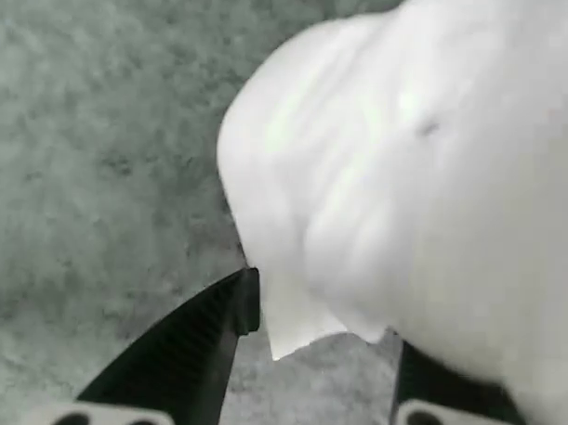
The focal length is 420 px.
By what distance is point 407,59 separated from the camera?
0.312ft

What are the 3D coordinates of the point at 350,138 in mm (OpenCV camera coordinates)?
(17, -18, 104)

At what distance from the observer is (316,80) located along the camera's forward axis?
10.0 centimetres

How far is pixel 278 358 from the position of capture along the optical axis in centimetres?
14.9

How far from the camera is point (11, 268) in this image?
0.135 metres

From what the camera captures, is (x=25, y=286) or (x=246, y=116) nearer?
(x=246, y=116)

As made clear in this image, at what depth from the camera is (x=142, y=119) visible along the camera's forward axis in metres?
0.107

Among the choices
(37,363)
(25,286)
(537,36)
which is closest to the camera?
(537,36)

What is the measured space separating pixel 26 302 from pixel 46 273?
0.017m

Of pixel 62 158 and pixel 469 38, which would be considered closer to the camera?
pixel 469 38

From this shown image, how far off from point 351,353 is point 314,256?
2.02 inches

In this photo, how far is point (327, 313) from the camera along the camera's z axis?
128mm

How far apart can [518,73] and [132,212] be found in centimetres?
10.5

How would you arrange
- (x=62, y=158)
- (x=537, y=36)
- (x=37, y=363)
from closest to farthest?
(x=537, y=36) → (x=62, y=158) → (x=37, y=363)

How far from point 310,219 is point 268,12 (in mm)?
50

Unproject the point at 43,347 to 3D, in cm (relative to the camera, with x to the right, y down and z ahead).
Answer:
(-8.8, 4.9, 15.4)

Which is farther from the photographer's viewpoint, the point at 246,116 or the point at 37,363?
the point at 37,363

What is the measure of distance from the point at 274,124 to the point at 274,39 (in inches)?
0.78

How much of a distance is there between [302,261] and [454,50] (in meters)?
0.064

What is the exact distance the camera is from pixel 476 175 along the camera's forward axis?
0.105 metres

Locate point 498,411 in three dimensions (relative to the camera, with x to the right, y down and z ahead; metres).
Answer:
(0.040, 0.037, 0.078)

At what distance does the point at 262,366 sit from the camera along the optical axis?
0.152m

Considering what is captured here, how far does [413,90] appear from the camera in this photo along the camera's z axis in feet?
0.320
